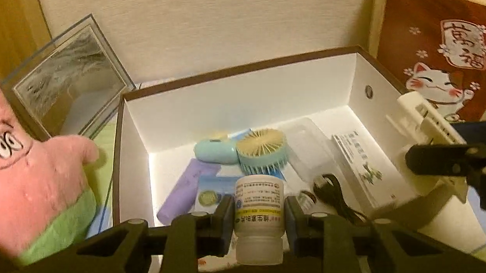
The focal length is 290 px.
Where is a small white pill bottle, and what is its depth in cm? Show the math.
Pixel: (259, 215)
Endpoints: (259, 174), (259, 265)
Size in the image = 265 - 174 = 91 px
Actual size ≈ 4.7 cm
Depth = focal length · actual size / size in the image = 290 · 4.7 / 91 = 15.0 cm
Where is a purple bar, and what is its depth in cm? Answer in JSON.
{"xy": [187, 192], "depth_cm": 33.9}
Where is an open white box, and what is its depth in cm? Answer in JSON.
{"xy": [229, 103], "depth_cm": 39.7}
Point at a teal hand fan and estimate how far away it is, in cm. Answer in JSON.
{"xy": [262, 153], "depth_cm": 34.4}
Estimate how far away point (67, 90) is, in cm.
39.1
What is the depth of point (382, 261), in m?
0.074
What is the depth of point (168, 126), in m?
0.391
